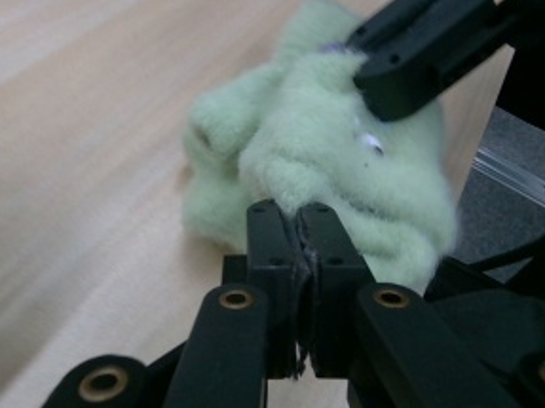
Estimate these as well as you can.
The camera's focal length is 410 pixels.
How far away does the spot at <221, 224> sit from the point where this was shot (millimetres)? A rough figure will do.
~128 millimeters

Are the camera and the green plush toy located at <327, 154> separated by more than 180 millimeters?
No

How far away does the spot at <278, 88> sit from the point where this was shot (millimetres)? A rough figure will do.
~136 millimeters

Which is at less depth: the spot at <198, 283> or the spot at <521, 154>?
The spot at <198, 283>

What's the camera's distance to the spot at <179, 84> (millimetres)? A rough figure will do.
~190 millimeters

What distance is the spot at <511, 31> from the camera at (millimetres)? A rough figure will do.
~114 millimeters

